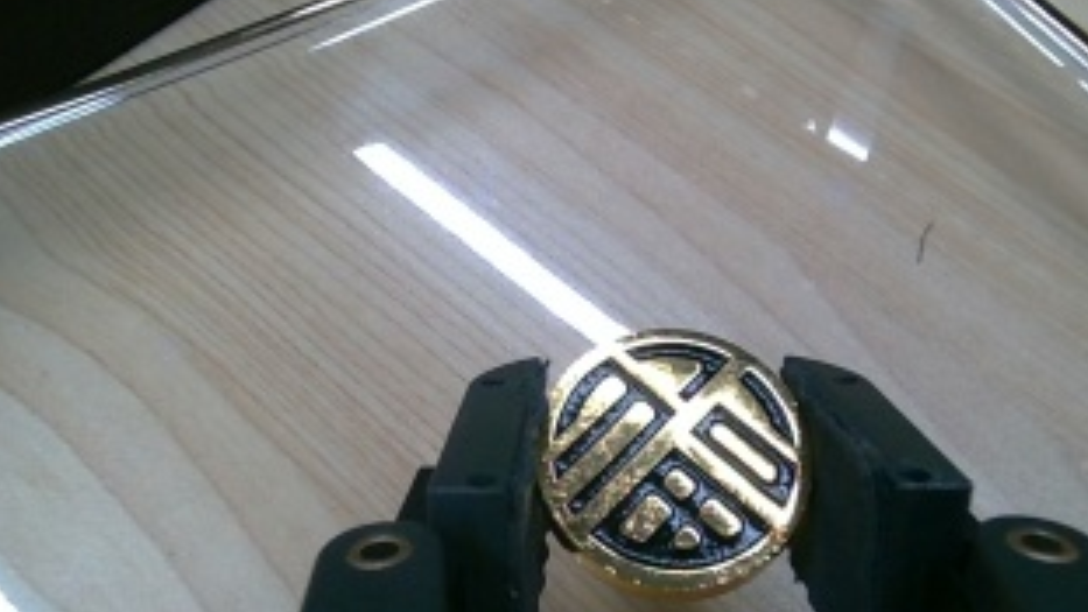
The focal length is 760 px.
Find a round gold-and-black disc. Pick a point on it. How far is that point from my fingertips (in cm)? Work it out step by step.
Where the fingertips would meet: at (657, 407), depth ≈ 11.2 cm
Round gold-and-black disc: at (673, 459), depth ≈ 8.9 cm
Forward = object depth - fingertip depth = 8.9 - 11.2 = -2.3 cm
Right of the fingertips ≈ 0.0 cm
Down from the fingertips ≈ 0.5 cm
Total distance = sqrt(forward^2 + right^2 + down^2) = sqrt((-2.3)^2 + 0.0^2 + 0.5^2) = 2.4 cm
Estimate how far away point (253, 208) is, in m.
0.160
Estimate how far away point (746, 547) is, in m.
0.083
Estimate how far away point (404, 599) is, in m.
0.061
